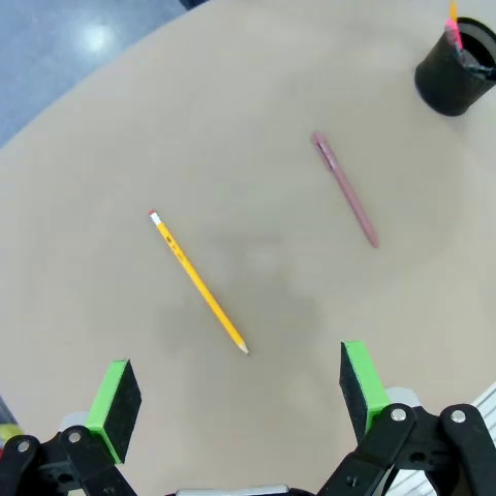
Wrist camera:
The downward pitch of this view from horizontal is 86°.
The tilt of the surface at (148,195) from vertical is 90°.
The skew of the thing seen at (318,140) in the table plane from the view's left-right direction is 62°.
